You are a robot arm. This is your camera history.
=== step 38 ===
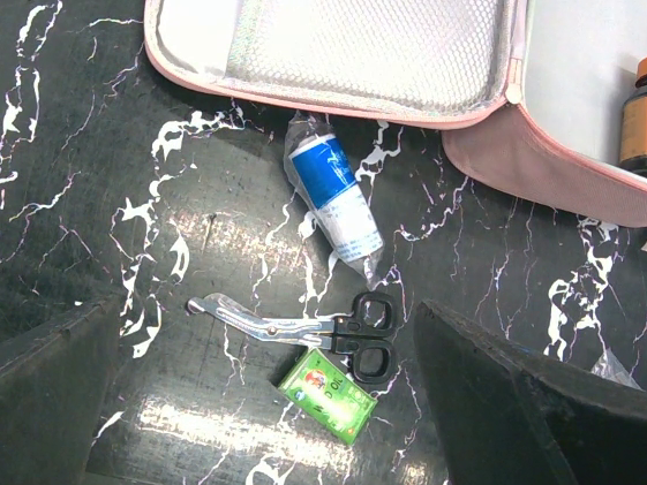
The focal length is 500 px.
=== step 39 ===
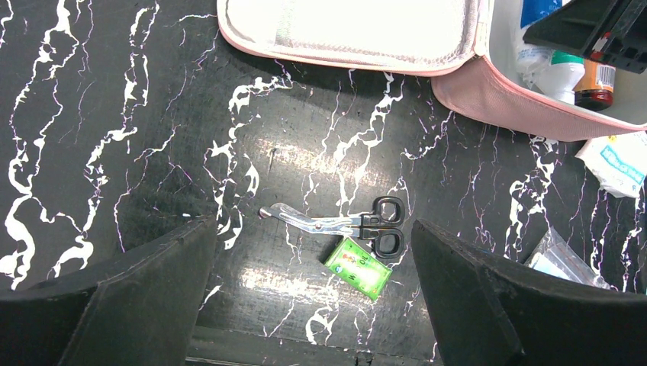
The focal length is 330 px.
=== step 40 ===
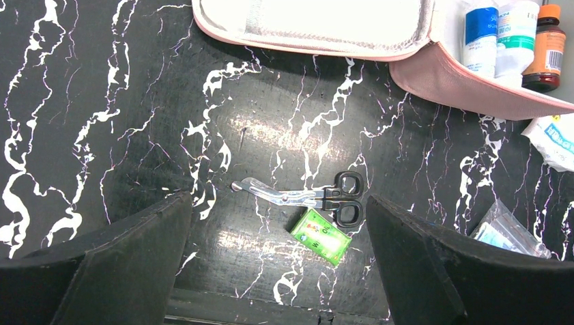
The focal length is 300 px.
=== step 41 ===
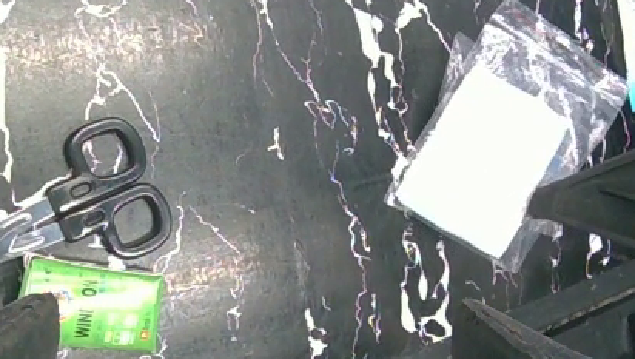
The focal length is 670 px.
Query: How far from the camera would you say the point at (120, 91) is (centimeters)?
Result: 29.1 cm.
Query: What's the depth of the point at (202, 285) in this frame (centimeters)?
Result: 31.2 cm.
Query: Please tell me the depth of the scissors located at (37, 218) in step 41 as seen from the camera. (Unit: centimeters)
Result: 26.7 cm.
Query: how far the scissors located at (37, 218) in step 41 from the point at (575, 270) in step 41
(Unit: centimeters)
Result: 36.2 cm.
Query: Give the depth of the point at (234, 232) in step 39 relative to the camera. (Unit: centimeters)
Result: 29.5 cm.
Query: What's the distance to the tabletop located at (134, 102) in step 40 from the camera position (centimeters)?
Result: 27.4 cm.
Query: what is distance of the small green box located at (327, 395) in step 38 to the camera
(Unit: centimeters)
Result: 31.0 cm.
